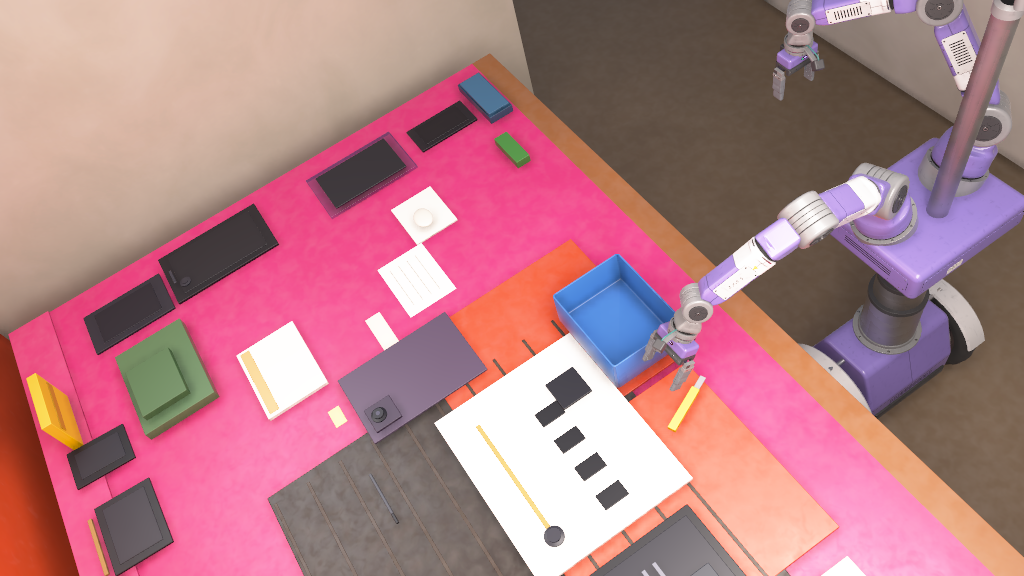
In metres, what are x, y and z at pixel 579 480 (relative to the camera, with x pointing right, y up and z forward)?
(0.165, -0.472, 2.073)

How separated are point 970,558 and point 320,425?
5.294 feet

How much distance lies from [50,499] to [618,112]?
270.4 centimetres

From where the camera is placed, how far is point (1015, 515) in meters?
2.591

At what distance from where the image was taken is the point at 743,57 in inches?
153.13

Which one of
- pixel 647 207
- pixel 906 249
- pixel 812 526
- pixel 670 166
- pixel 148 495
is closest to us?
pixel 812 526

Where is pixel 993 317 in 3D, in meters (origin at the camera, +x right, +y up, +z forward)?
(1.685, -0.103, 2.959)

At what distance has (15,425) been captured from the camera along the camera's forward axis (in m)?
2.761

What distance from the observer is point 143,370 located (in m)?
2.476

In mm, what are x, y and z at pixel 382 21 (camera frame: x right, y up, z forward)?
(-475, 978, 3104)

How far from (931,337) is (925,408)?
13.55 inches

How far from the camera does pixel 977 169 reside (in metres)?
2.069

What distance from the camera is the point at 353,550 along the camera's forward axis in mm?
2101

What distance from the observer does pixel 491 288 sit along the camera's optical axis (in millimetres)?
2475

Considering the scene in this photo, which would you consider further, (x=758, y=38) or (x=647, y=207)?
(x=758, y=38)

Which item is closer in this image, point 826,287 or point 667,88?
point 826,287

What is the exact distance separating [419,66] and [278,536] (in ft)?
6.298

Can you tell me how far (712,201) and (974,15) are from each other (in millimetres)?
1138

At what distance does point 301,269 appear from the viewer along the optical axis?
8.712 feet

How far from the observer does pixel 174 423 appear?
2414mm

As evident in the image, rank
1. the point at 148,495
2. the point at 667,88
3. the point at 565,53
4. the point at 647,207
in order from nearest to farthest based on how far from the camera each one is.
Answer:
the point at 148,495
the point at 647,207
the point at 667,88
the point at 565,53

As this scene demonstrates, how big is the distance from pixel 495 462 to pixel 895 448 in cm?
96.0

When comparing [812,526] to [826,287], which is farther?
[826,287]
